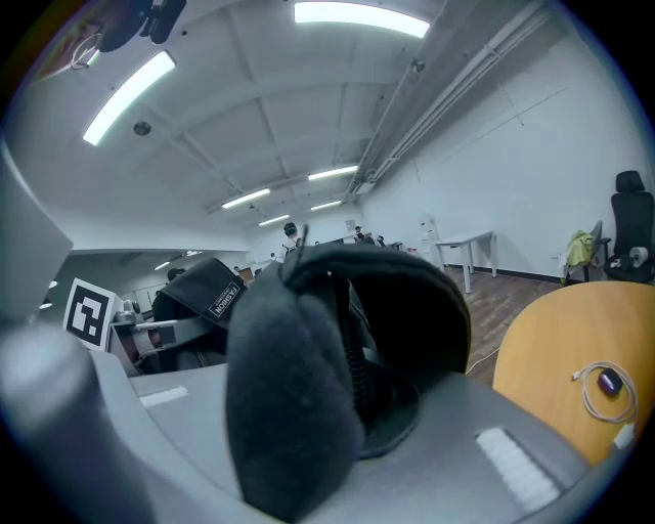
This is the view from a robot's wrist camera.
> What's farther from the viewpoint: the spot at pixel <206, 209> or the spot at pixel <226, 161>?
The spot at pixel <206, 209>.
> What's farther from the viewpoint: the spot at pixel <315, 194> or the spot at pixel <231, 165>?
The spot at pixel <315, 194>.
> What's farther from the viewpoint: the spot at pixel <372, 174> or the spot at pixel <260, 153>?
The spot at pixel <372, 174>.
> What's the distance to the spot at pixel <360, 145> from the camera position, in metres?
3.61 meters.
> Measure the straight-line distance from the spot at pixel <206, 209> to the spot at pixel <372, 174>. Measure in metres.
5.31 meters.
